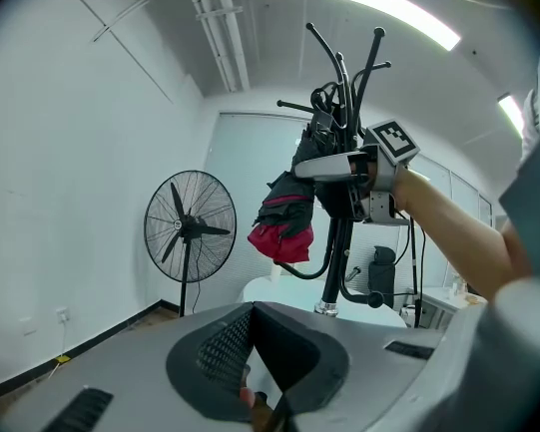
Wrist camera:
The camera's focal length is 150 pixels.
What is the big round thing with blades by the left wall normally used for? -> It is used to blow air around and cool the room.
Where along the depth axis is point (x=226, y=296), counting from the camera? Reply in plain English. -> 1.34 m from the camera.
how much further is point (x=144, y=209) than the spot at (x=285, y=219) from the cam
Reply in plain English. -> Just about 0.85 m.
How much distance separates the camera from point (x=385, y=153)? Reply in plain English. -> Approximately 0.17 m.
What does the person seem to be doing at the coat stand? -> Handling a dark and red item
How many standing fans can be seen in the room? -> There is one standing fan.
